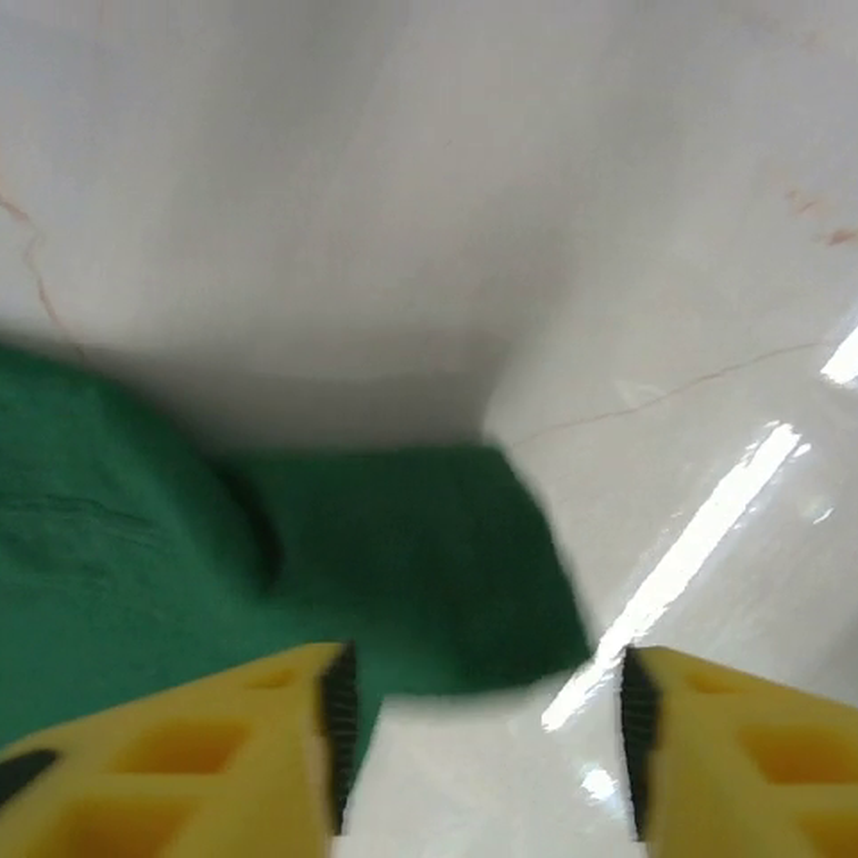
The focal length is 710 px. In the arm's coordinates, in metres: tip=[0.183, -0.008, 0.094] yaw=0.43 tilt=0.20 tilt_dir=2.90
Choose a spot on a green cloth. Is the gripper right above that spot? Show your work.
Green cloth: at (100, 563)
Going straight down, the gripper lands at: (544, 455)
Offset right in the image ~ -0.126 m
Offset up in the image ~ -0.041 m
Image right, in the arm's axes = (cos(yaw), sin(yaw)) = (cos(0.43), sin(0.43)) = (0.909, 0.417)
Image up, in the arm's axes = (-sin(yaw), cos(yaw)) = (-0.417, 0.909)
Move = offset right * image right + offset up * image up = -0.126 * (0.909, 0.417) + (-0.041) * (-0.417, 0.909) = (-0.097, -0.090) m
New position = tip + move = (0.183, -0.008) + (-0.097, -0.090) = (0.086, -0.098) m
Length of the move = sqrt((-0.097)**2 + (-0.090)**2) = 0.132 m
Lined up (within 0.02 m)? 0.132 >= 0.02, so no
